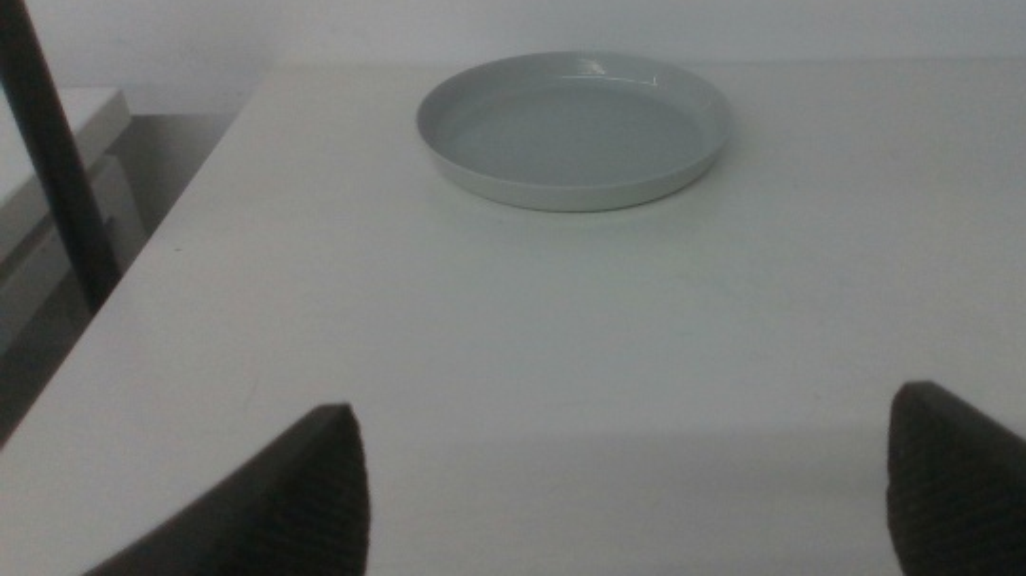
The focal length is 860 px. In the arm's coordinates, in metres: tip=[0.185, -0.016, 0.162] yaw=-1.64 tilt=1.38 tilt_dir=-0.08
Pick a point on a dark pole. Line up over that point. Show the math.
Dark pole: at (31, 94)
Where the gripper would land: below the image
Offset right in the image ~ -0.243 m
Offset up in the image ~ 0.255 m
Image right, in the arm's axes = (cos(yaw), sin(yaw)) = (cos(-1.64), sin(-1.64)) = (-0.069, -0.998)
Image up, in the arm's axes = (-sin(yaw), cos(yaw)) = (0.998, -0.069)
Move = offset right * image right + offset up * image up = -0.243 * (-0.069, -0.998) + 0.255 * (0.998, -0.069) = (0.271, 0.225) m
Target = tip + move = (0.185, -0.016) + (0.271, 0.225) = (0.456, 0.209) m
Distance to move = sqrt(0.271**2 + 0.225**2) = 0.352 m
Already lined up (within 0.02 m)? 0.352 >= 0.02, so no
